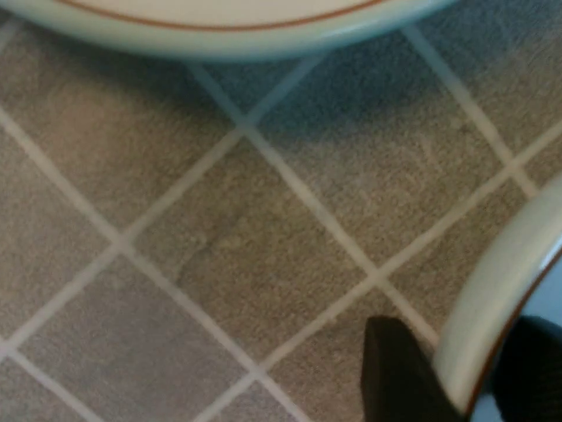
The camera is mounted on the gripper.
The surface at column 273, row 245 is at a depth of 12.4 cm.
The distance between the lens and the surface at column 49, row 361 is 12.8 cm.
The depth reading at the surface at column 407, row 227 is 12.5 cm.
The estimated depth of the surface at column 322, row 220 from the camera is 12.4 cm.
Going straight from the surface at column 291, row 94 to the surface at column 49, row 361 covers 8.7 cm.
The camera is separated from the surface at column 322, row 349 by 13.1 cm.
